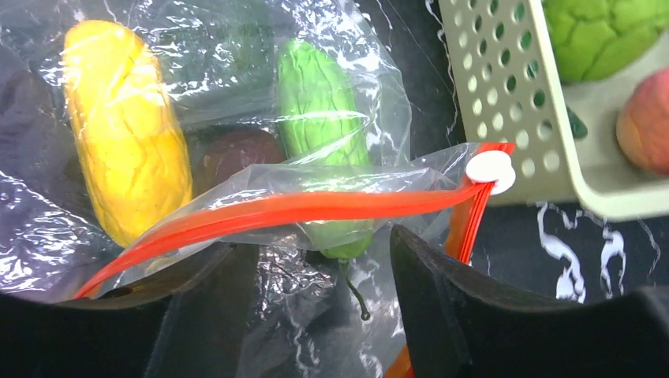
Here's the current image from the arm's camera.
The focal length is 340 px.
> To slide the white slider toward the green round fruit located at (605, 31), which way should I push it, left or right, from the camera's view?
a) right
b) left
a
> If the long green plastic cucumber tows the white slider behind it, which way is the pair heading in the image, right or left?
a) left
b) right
a
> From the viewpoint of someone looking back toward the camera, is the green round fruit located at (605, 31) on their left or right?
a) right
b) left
b
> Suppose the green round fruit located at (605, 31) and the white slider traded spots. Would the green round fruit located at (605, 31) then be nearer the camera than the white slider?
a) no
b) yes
b
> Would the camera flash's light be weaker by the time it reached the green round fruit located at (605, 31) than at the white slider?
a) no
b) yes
b
